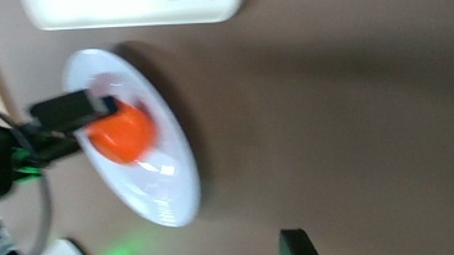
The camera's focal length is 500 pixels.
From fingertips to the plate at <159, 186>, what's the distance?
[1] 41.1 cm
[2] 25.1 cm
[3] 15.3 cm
1
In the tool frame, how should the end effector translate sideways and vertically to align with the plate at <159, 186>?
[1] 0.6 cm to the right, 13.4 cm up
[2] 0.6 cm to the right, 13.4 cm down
2
